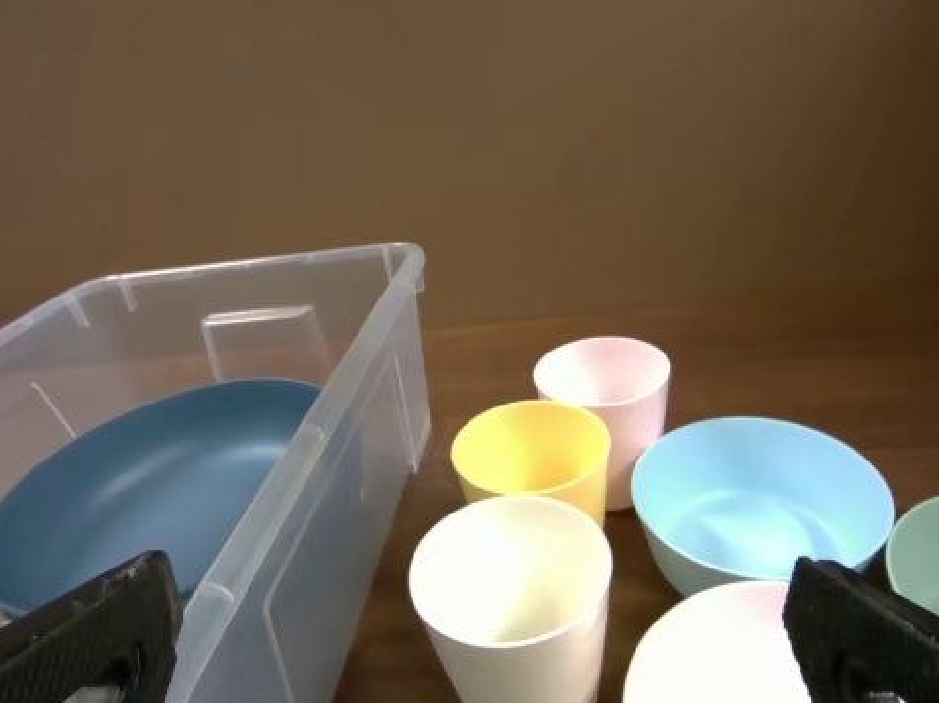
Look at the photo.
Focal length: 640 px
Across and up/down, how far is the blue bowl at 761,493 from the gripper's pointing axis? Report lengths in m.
0.15 m to the right, 0.15 m down

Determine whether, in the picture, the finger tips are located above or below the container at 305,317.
below

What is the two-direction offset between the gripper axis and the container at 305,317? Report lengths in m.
0.14 m to the left, 0.10 m down

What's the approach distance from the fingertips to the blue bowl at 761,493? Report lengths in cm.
22 cm

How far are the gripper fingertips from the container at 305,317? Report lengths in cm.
40 cm

